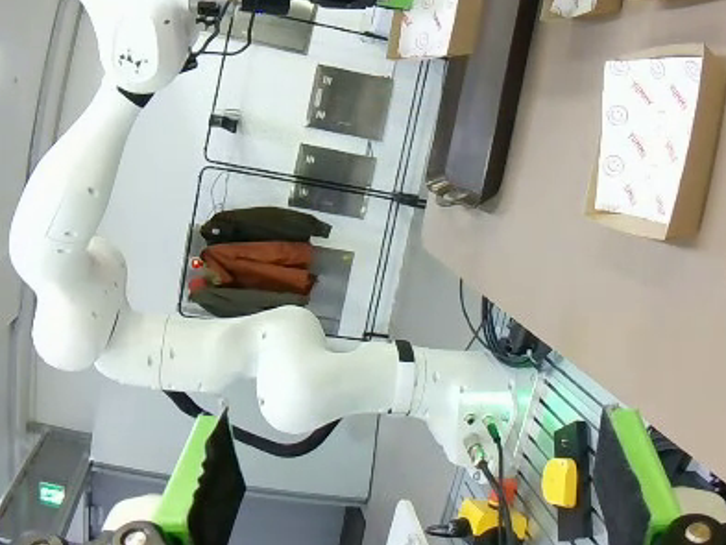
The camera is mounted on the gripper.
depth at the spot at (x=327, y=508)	469.5 cm.
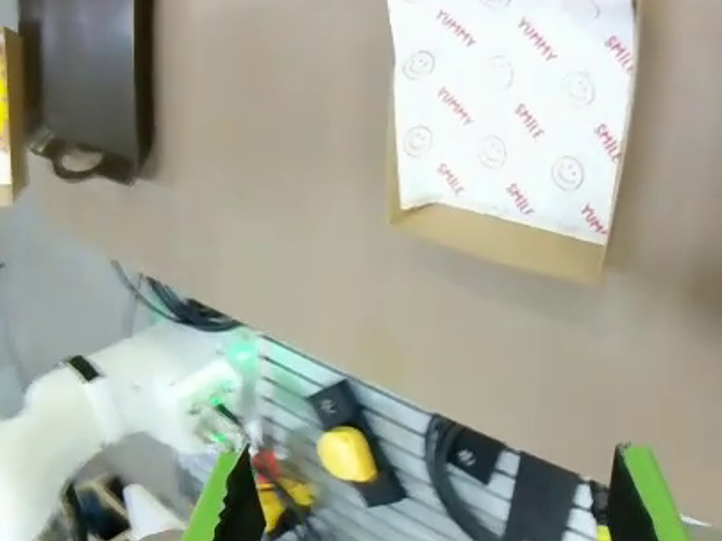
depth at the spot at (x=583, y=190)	31.6 cm.
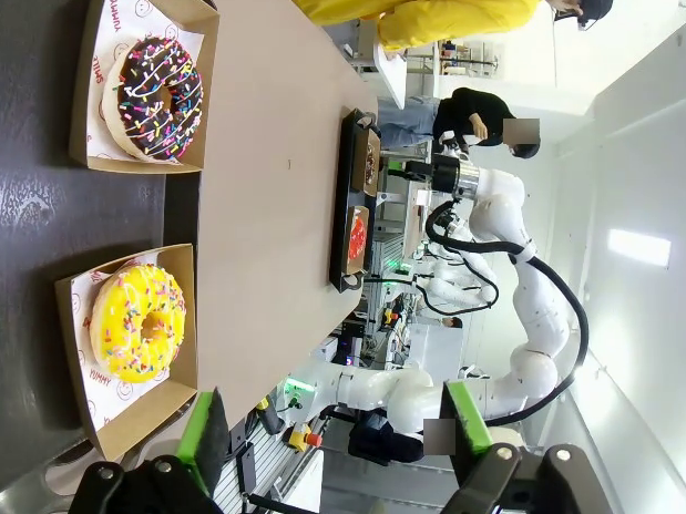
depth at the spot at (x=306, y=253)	68.8 cm.
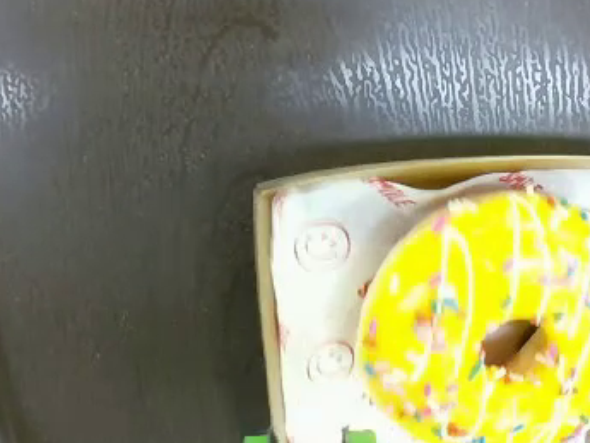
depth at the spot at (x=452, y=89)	19.6 cm.
